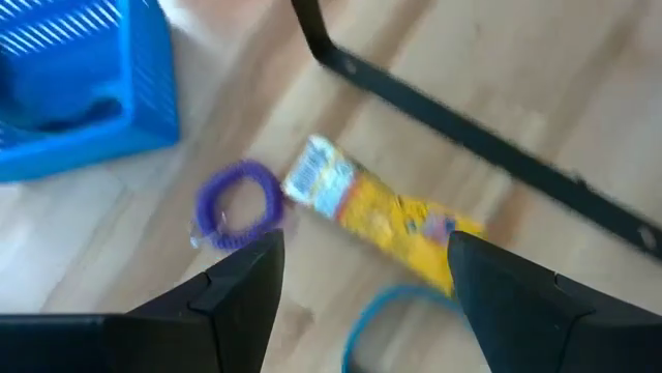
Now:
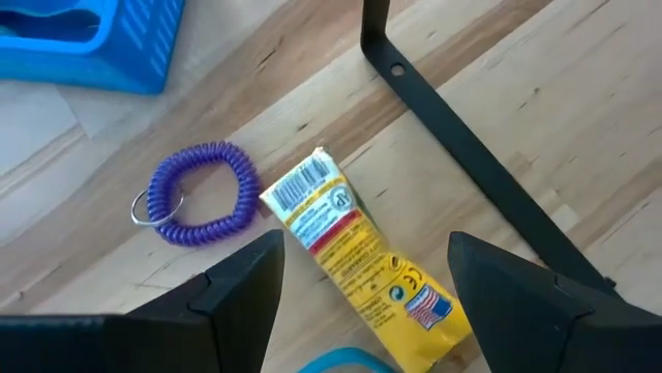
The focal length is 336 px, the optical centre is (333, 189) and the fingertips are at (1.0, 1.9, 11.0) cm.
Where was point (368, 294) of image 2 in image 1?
[391, 236]
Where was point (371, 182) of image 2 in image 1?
[365, 151]
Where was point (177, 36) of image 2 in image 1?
[176, 91]
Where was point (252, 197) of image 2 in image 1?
[277, 196]
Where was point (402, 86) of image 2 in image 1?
[359, 78]
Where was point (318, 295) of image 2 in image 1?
[353, 254]
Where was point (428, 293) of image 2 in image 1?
[436, 218]
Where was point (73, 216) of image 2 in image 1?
[147, 256]
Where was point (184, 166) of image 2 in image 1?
[217, 189]
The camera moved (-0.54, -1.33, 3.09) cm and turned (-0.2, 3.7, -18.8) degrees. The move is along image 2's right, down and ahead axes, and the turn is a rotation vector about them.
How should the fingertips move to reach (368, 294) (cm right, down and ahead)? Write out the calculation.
In image 1: (391, 236)
Lens distortion: small
Without the rotation = (391, 236) rotated by (0.2, -3.7, 18.8) degrees = (351, 247)
Shift in y = 247 - 294 = -47 px
Pixels from centre = 247 - 189 = 58 px
Depth = (focal length * move down - pixels from centre * move ahead) / shift = (336 * (-1.33) - 58 * 3.09) / (-47) = (-446.88 - 179.22) / (-47) = -626.1 / (-47) = 13.3 cm
Right of the camera = (x - centre x) * depth / focal length = (368 - 333) * 13.3 / 336 = 1.4 cm
Down from the camera = (y - centre y) * depth / focal length = (294 - 189) * 13.3 / 336 = 4.2 cm
From the fingertips = (right, down, depth) - fingertips = (1.4, 4.2, 13.3) - (1.0, 1.9, 11.0) = (0.4, 2.3, 2.3) cm
Between the fingers? no
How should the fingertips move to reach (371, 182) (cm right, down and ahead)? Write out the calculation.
In image 1: (365, 151)
Lens distortion: small
Without the rotation = (365, 151) rotated by (0.2, -3.7, 18.8) degrees = (354, 159)
Shift in y = 159 - 182 = -23 px
Pixels from centre = 159 - 189 = -30 px
Depth = (focal length * move down - pixels from centre * move ahead) / shift = (336 * (-1.33) - (-30) * 3.09) / (-23) = (-446.88 - (-92.7)) / (-23) = -354.18 / (-23) = 15.4 cm
Right of the camera = (x - centre x) * depth / focal length = (371 - 333) * 15.4 / 336 = 1.7 cm
Down from the camera = (y - centre y) * depth / focal length = (182 - 189) * 15.4 / 336 = -0.3 cm
From the fingertips = (right, down, depth) - fingertips = (1.7, -0.3, 15.4) - (1.0, 1.9, 11.0) = (0.7, -2.2, 4.4) cm
Between the fingers? no
